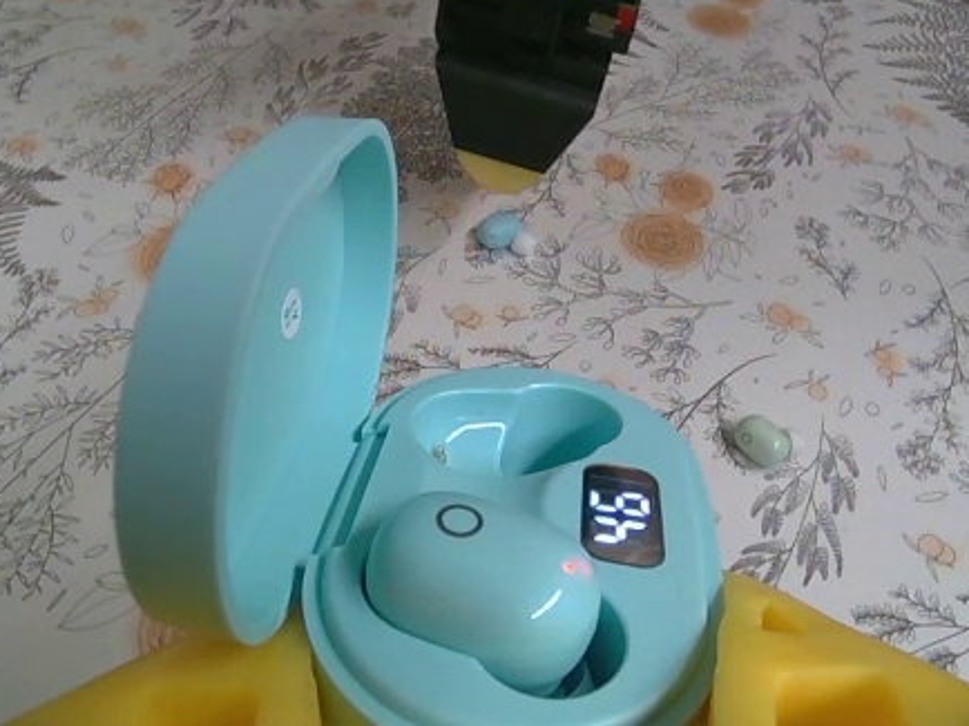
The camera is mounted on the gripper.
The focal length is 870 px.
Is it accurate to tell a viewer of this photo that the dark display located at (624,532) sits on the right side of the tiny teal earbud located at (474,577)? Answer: yes
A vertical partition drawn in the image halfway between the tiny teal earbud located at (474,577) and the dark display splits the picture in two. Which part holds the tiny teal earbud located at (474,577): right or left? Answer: left
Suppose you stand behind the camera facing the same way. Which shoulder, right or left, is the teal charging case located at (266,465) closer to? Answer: left
